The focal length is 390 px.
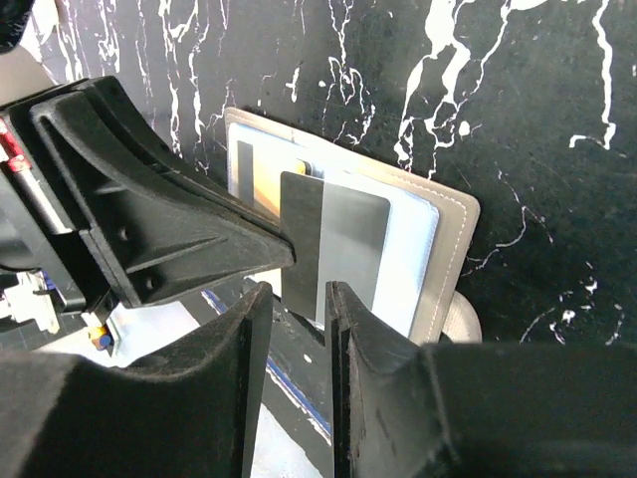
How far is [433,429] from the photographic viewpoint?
1.29 inches

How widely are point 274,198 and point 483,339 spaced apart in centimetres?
12.0

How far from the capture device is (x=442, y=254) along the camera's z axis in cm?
15.3

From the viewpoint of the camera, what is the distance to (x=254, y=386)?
0.11 meters

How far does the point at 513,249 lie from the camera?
13.8 centimetres

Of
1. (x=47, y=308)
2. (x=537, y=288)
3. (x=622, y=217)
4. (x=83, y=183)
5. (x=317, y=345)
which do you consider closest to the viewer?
(x=622, y=217)

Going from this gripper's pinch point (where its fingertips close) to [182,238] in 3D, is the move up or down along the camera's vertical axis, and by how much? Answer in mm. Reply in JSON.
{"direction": "up", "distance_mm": 19}

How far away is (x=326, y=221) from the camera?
0.595ft

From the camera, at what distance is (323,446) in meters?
0.28

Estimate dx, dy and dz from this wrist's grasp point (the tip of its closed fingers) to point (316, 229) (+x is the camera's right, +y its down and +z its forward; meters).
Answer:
(0.007, -0.023, 0.037)

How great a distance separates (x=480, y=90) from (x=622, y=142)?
0.04m

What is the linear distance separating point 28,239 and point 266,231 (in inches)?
3.92

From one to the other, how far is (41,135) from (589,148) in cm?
18.6

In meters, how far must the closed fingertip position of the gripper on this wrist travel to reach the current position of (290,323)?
0.13

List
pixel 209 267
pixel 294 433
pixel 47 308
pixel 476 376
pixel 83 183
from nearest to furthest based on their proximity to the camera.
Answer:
pixel 476 376
pixel 83 183
pixel 209 267
pixel 294 433
pixel 47 308

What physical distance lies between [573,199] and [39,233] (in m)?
0.20

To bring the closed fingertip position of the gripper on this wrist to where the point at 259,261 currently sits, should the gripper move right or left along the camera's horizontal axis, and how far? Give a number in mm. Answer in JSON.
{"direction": "left", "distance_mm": 22}

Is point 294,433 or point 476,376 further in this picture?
point 294,433

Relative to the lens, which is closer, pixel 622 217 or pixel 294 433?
pixel 622 217

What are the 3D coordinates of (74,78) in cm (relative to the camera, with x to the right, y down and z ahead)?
(-28.1, -18.9, 44.4)

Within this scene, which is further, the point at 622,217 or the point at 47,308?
the point at 47,308

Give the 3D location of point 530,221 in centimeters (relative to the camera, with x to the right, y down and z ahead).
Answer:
(7.1, -0.7, 13.0)

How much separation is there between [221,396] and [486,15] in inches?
5.16

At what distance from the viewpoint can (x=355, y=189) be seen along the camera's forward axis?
6.61 inches

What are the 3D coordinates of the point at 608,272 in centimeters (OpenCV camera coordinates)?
(8.9, 0.9, 11.8)

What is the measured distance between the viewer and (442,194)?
0.15 metres

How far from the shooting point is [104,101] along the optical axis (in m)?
0.17
